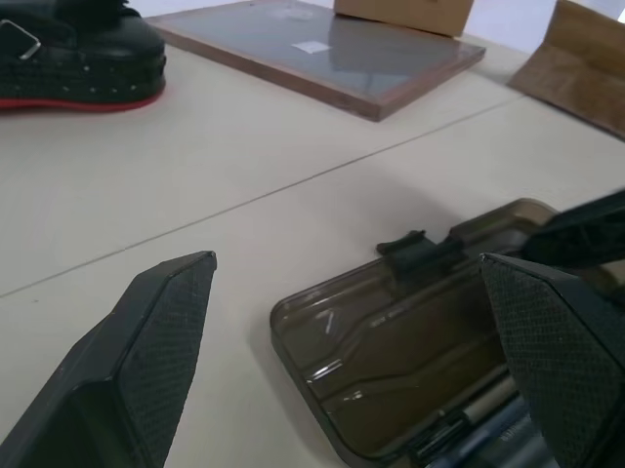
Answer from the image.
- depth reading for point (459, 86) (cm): 45.4
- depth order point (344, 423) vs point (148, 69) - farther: point (148, 69)
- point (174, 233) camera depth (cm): 21.7
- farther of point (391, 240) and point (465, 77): point (465, 77)
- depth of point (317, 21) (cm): 55.7
